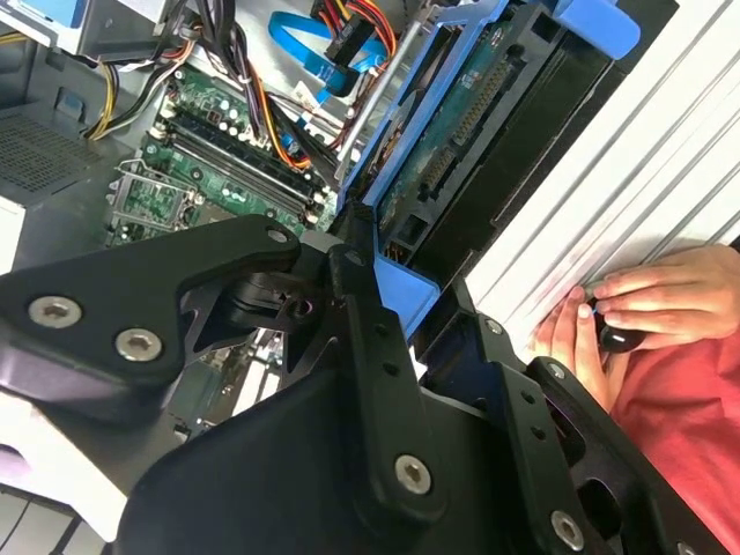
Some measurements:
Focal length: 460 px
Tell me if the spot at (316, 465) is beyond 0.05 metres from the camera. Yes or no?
Yes.
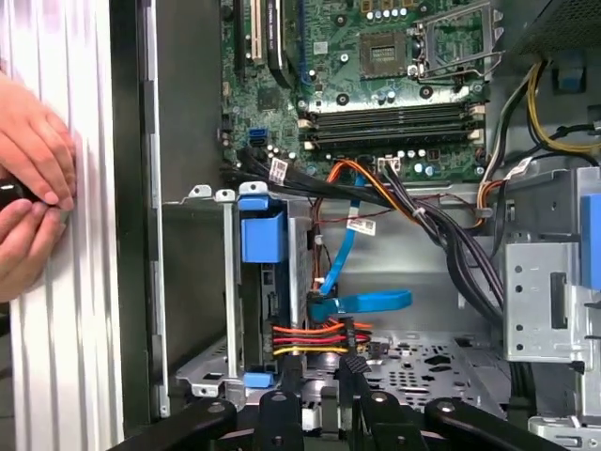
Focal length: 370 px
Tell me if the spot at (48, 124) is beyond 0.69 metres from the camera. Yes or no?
No.
